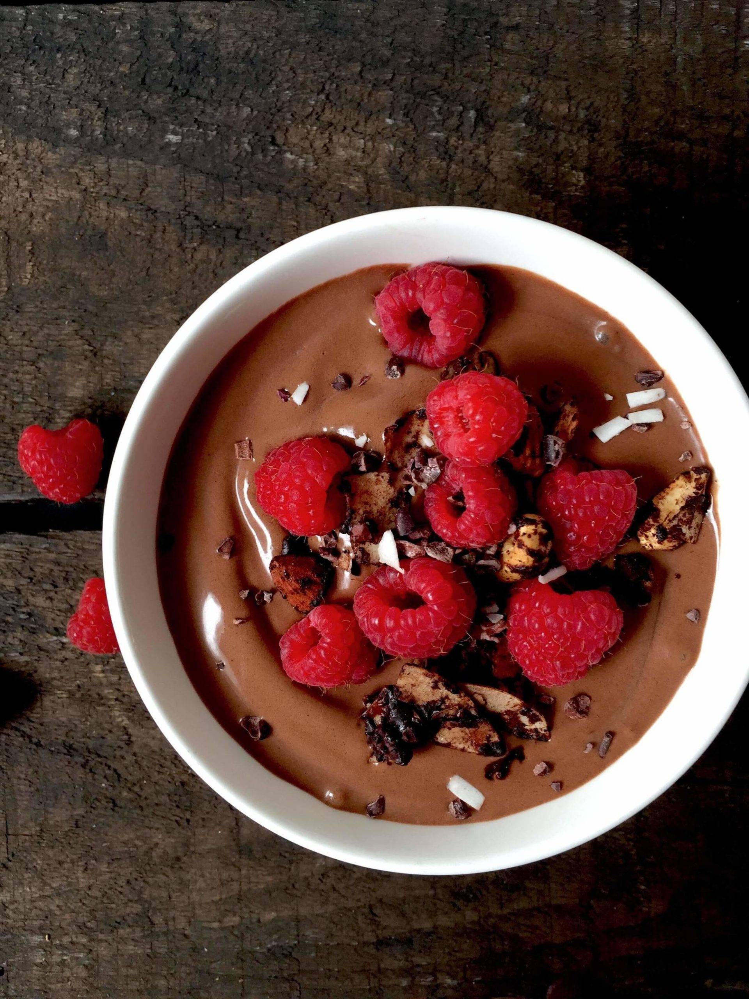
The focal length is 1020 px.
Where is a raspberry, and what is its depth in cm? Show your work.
Position in the image: (416, 607)
Edge pixels: (355, 614), (475, 600)
Apparent span = √((475 - 355)² + (614 - 600)²) = 121 px
Physical span ≈ 2.1 cm
Depth = focal length × physical span / apparent span = 1020 × 2.1 / 121 = 17.7 cm
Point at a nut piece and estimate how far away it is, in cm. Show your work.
Position in the image: (448, 711)
Edge pixels: (400, 671), (501, 755)
Apparent span = √((501 - 400)² + (755 - 671)²) = 131 px
Physical span ≈ 2.4 cm
Depth = focal length × physical span / apparent span = 1020 × 2.4 / 131 = 18.7 cm
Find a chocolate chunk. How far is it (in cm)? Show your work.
Position in the image: (393, 727)
Edge pixels: (378, 692), (409, 761)
Apparent span = √((409 - 378)² + (761 - 692)²) = 76 px
Physical span ≈ 1.4 cm
Depth = focal length × physical span / apparent span = 1020 × 1.4 / 76 = 18.8 cm
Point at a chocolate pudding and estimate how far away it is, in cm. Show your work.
Position in the image: (366, 409)
Edge pixels: (162, 509), (713, 576)
Apparent span = √((713 - 162)² + (576 - 509)²) = 555 px
Physical span ≈ 10.4 cm
Depth = focal length × physical span / apparent span = 1020 × 10.4 / 555 = 19.1 cm
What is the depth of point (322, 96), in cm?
21.1
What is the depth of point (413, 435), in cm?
18.3
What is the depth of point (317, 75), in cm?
21.1
